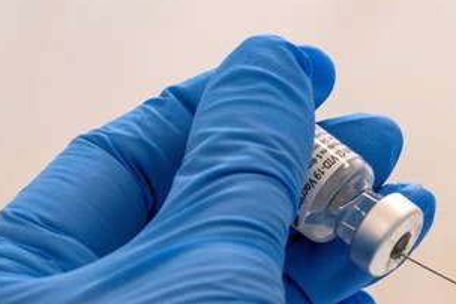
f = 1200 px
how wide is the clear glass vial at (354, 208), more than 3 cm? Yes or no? no
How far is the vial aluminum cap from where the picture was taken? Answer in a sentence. Measured from the camera, the vial aluminum cap is 19.2 cm away.
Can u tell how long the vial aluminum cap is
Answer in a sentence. The object referred to as the vial aluminum cap is roughly 1.3 cm long.
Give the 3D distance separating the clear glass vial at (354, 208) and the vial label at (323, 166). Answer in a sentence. The distance of the clear glass vial at (354, 208) from the vial label at (323, 166) is about 0.9 cm.
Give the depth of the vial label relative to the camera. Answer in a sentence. The camera sees the vial label at a depth of 20.1 cm.
